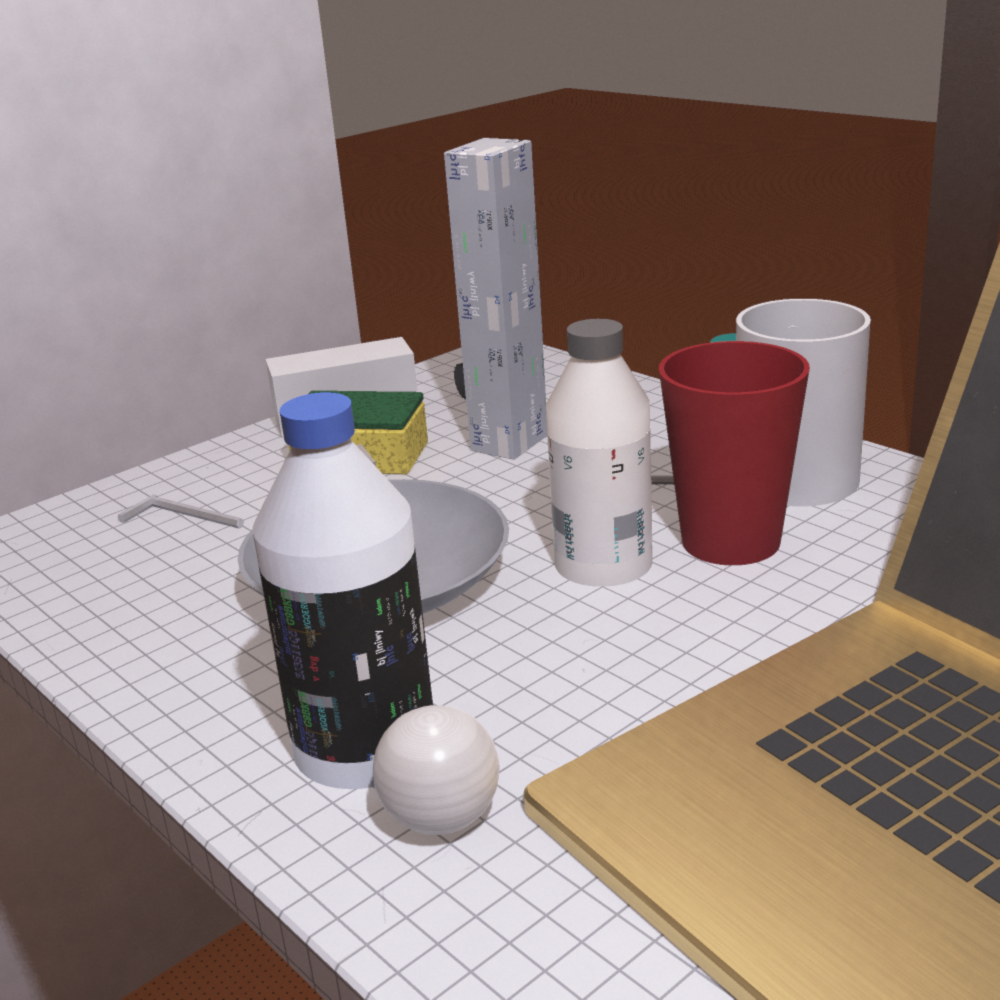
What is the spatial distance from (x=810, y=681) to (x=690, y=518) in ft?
0.496

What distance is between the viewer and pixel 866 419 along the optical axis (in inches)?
102.44

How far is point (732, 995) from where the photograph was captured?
1.487 ft

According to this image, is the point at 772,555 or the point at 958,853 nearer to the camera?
the point at 958,853

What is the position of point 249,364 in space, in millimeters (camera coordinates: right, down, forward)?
(-249, -134, 1241)

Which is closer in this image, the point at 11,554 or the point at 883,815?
the point at 883,815

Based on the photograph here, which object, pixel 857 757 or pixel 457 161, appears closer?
pixel 857 757

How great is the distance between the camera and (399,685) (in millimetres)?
557

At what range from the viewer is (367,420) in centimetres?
85.6

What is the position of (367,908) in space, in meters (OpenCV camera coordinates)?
(-0.053, 0.165, 0.504)

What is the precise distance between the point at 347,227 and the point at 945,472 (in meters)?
3.919

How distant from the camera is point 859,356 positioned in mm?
753

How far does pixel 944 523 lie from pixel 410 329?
9.104 ft

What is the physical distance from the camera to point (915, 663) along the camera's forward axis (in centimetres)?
60.6

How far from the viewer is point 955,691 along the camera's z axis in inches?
22.98

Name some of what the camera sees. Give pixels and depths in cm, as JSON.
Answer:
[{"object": "bottle", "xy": [339, 595], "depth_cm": 52.5}]

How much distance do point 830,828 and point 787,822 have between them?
17mm

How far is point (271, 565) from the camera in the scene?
0.529m
